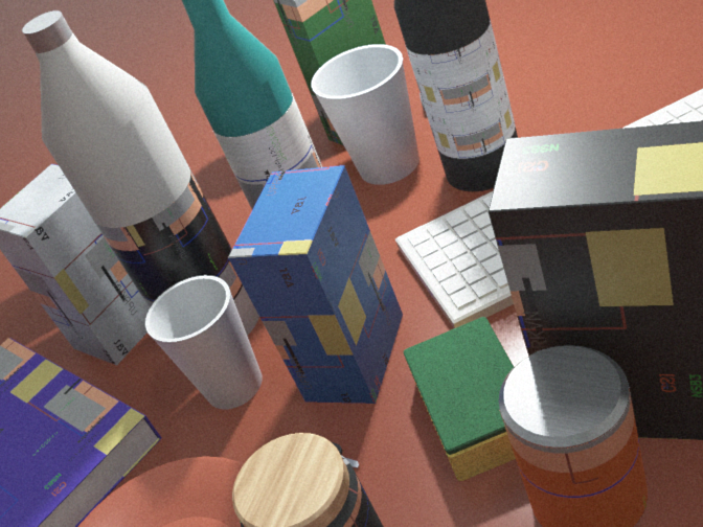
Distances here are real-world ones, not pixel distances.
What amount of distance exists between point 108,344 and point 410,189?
0.321m

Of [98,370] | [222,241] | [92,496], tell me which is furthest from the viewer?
[98,370]

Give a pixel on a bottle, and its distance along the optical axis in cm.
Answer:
(128,168), 68.2 cm

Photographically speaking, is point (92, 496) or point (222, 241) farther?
point (222, 241)

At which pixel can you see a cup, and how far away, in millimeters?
(370,112), 851 millimeters

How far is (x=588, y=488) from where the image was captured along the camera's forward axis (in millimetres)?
524

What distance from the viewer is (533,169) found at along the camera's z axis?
522mm

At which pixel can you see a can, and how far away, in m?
[574, 438], 0.498 m

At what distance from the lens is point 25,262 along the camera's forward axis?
2.565 ft

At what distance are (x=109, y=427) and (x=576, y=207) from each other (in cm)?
43.1

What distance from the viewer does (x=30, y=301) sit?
3.149 ft

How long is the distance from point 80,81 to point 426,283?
319mm

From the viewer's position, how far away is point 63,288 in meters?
0.776

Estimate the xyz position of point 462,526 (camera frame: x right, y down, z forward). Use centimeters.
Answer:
(7.4, 17.4, 60.5)

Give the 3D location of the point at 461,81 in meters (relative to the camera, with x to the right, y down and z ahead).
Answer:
(0.095, -0.156, 0.784)

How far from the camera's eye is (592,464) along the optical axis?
0.510 meters

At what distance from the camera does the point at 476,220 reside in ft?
2.642

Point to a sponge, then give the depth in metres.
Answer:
(465, 394), 0.637 metres

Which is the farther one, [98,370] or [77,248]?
[98,370]

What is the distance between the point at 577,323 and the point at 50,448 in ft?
1.437

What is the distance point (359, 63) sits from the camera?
2.980 feet
